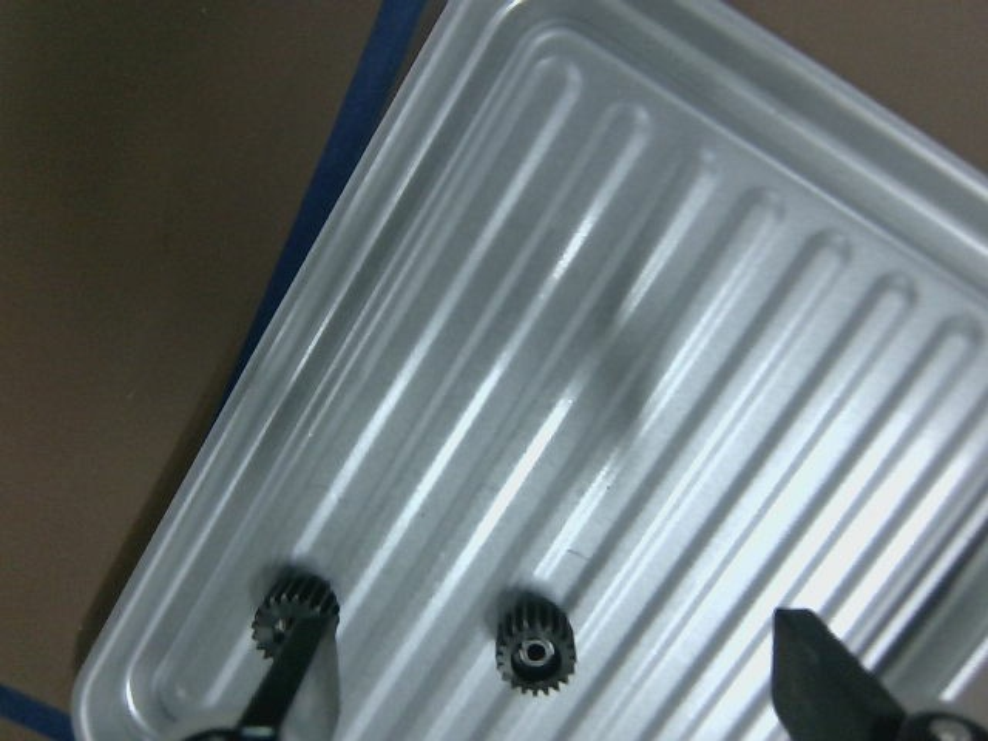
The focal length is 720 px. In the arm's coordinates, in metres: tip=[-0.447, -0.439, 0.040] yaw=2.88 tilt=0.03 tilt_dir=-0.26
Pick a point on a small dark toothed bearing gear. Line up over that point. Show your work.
Small dark toothed bearing gear: at (536, 649)
Spot straight below the gripper: (544, 563)
Error right in the picture ~ -0.003 m
Error up in the picture ~ -0.023 m
Picture right, in the arm's axes = (cos(yaw), sin(yaw)) = (cos(2.88), sin(2.88)) = (-0.966, 0.259)
Picture up, in the arm's axes = (-sin(yaw), cos(yaw)) = (-0.259, -0.966)
Move = error right * picture right + error up * picture up = -0.003 * (-0.966, 0.259) + (-0.023) * (-0.259, -0.966) = (0.009, 0.021) m
Goal = tip + move = (-0.447, -0.439) + (0.009, 0.021) = (-0.438, -0.418) m
Length of the move = sqrt(0.009**2 + 0.021**2) = 0.023 m
Already lined up (within 0.02 m)? 0.023 >= 0.02, so no
